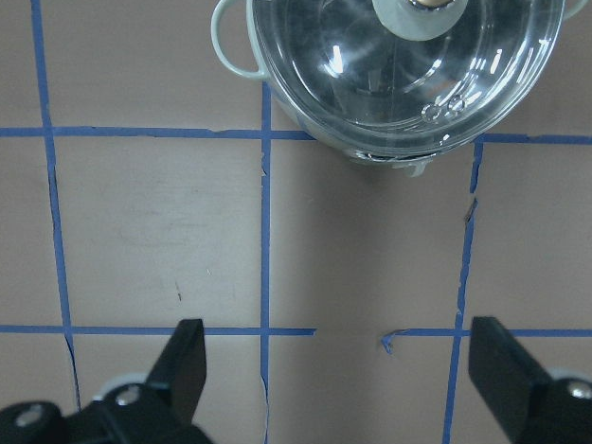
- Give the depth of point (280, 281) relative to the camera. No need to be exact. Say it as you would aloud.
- five hundred twenty-four millimetres
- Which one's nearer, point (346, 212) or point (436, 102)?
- point (436, 102)
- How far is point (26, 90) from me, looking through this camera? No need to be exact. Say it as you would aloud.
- four hundred seventy-five millimetres
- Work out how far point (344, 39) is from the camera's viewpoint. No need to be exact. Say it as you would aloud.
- four hundred thirty-five millimetres
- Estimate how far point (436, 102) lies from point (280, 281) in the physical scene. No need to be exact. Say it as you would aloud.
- two hundred sixty-one millimetres
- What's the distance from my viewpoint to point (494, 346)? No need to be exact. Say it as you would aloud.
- one hundred twenty-five millimetres
